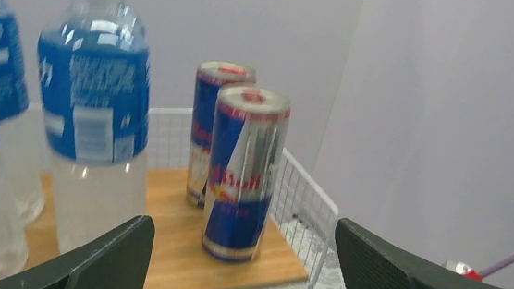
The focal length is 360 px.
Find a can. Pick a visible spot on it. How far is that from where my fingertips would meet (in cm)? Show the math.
Where the fingertips would meet: at (241, 225), depth ~ 14.9 cm
Can: at (250, 120), depth ~ 23.6 cm
Forward = object depth - fingertip depth = 23.6 - 14.9 = 8.7 cm
Right of the fingertips ~ 0.5 cm
Down from the fingertips ~ -5.8 cm
Straight-line distance = sqrt(forward**2 + right**2 + down**2) = sqrt(8.7**2 + 0.5**2 + (-5.8)**2) = 10.5 cm
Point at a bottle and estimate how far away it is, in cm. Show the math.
Position in the image: (92, 53)
Edge pixels: (43, 106), (148, 99)
Size in pixels = sqrt((148 - 43)**2 + (106 - 99)**2) = 105 px
Actual size ~ 6.1 cm
Depth = focal length * actual size / size in pixels = 360 * 6.1 / 105 = 20.9 cm
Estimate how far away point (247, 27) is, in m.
0.700
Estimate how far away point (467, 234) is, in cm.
73.8
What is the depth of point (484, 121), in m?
0.674
